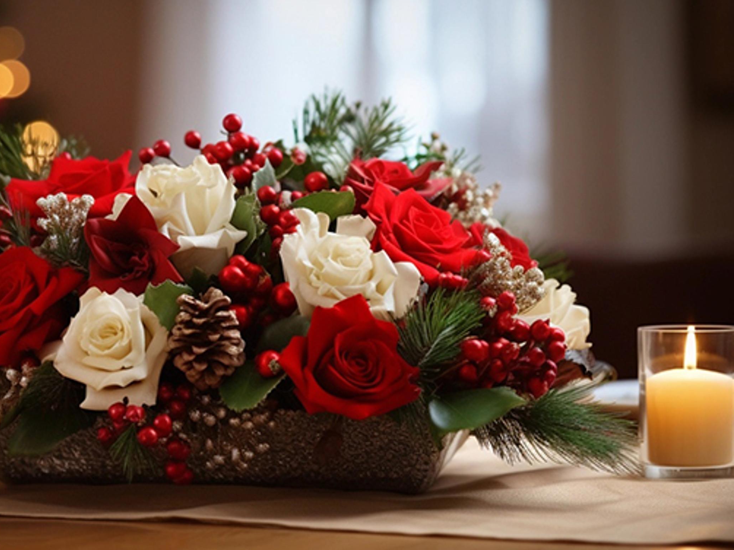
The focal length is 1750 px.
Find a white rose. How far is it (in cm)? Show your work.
Position in the image: (344, 266)
Opposite edges: (283, 242), (416, 296)
Size in pixels = sqrt((416 - 283)^2 + (296 - 242)^2) = 144 px
Actual size: about 8.0 cm
Depth = focal length * actual size / size in pixels = 1750 * 8.0 / 144 = 97.2 cm
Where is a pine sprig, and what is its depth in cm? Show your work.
Position in the image: (564, 432)
Opposite edges: (476, 429), (636, 438)
Size in pixels = sqrt((636 - 476)^2 + (438 - 429)^2) = 160 px
Actual size: about 9.2 cm
Depth = focal length * actual size / size in pixels = 1750 * 9.2 / 160 = 100.6 cm
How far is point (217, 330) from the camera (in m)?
0.969
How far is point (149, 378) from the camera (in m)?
0.978
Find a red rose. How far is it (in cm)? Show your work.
Position in the image: (349, 363)
Opposite edges: (291, 339), (420, 394)
Size in pixels = sqrt((420 - 291)^2 + (394 - 339)^2) = 140 px
Actual size: about 7.6 cm
Depth = focal length * actual size / size in pixels = 1750 * 7.6 / 140 = 95.0 cm
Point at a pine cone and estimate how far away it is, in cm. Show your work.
Position in the image: (206, 339)
Opposite edges: (205, 291), (207, 389)
Size in pixels = sqrt((207 - 205)^2 + (389 - 291)^2) = 98 px
Actual size: about 5.4 cm
Depth = focal length * actual size / size in pixels = 1750 * 5.4 / 98 = 96.4 cm
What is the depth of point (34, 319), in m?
1.016
